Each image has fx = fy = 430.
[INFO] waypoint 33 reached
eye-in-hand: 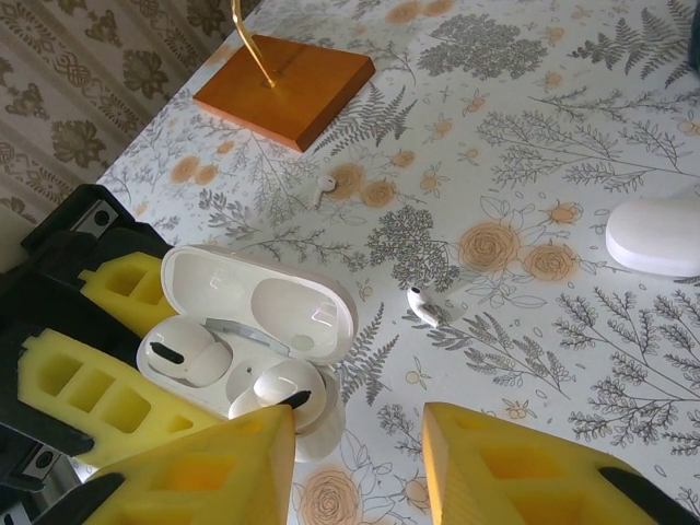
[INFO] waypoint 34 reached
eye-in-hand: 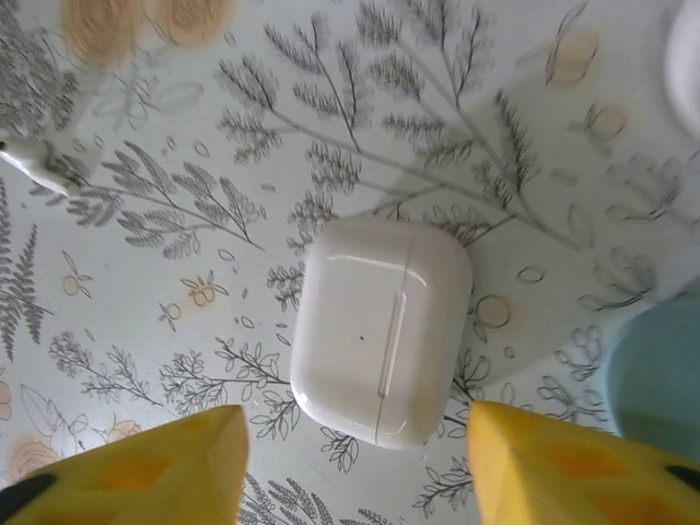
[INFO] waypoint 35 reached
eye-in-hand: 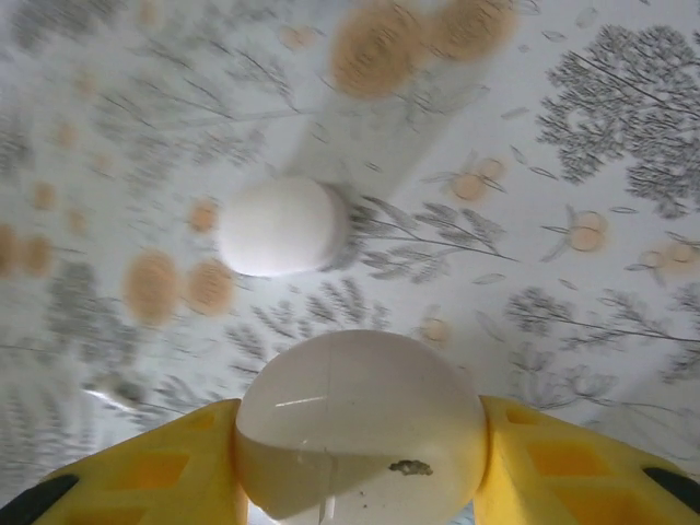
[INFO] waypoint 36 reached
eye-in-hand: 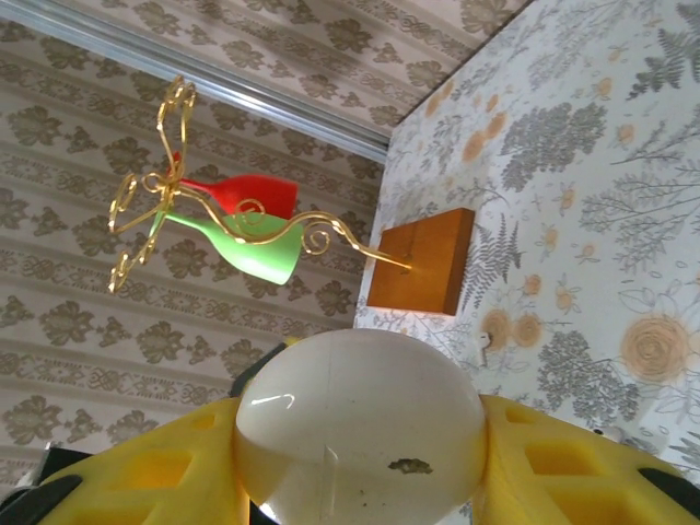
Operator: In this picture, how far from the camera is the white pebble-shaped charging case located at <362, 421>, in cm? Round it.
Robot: Around 7 cm.
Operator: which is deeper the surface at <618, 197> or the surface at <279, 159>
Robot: The surface at <279, 159>, I'd say.
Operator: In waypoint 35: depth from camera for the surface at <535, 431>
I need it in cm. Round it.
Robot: It's about 8 cm away.
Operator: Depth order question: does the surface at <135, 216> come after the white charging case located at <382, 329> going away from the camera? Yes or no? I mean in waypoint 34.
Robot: yes
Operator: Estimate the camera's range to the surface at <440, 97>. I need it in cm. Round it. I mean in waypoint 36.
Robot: It's 65 cm away.
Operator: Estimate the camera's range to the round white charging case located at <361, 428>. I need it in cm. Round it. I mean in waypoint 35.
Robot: Roughly 8 cm.
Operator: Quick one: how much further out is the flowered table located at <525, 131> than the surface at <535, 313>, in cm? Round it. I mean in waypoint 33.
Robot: It's 7 cm deeper.
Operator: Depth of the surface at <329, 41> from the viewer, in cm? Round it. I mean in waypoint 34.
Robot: The camera is 13 cm from the surface at <329, 41>.
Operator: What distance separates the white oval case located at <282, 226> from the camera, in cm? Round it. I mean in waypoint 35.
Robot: Depth: 18 cm.
